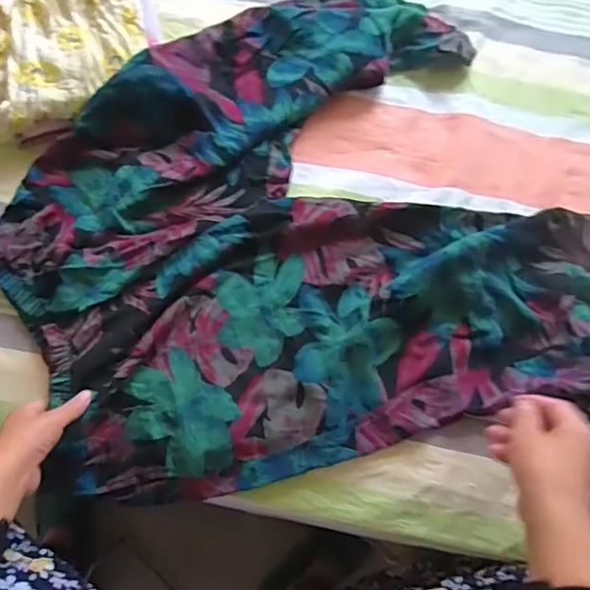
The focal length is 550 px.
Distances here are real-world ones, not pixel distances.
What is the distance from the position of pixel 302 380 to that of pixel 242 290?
129 mm

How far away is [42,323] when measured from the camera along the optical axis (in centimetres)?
60.0

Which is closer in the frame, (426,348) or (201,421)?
(201,421)

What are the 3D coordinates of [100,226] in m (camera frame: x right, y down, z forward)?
(-0.248, -0.083, 0.654)

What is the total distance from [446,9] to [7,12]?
0.612m

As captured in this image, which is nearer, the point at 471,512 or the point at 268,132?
the point at 471,512

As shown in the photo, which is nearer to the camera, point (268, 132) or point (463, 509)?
point (463, 509)

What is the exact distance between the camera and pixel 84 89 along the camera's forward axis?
671 millimetres

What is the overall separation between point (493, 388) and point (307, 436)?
0.224m

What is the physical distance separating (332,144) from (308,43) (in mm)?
154

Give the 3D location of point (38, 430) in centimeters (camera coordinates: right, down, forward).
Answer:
(-25.6, 13.5, 49.6)

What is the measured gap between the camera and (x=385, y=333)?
0.665 metres

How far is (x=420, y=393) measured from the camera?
2.118 ft

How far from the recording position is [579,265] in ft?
2.372

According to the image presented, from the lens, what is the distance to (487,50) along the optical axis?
0.848 m

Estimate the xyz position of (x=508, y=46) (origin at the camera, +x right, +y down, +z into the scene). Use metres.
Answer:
(0.285, -0.343, 0.855)

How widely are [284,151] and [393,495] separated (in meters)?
0.440

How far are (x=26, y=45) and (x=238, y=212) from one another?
1.168 ft

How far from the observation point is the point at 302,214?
2.238 ft

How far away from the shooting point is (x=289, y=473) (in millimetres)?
606

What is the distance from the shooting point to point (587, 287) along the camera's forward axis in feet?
2.290
